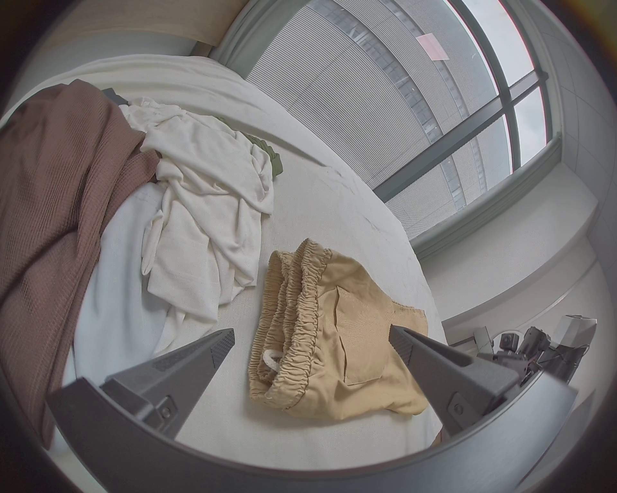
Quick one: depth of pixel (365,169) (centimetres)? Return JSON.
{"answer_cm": 128.3}

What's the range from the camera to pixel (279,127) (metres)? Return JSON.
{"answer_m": 0.463}

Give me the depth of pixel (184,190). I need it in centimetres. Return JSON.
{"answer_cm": 12.0}

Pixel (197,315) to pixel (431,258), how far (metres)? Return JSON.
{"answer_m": 2.250}

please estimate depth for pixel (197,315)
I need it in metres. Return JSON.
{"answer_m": 0.109}

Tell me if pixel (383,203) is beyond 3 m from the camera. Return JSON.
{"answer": false}

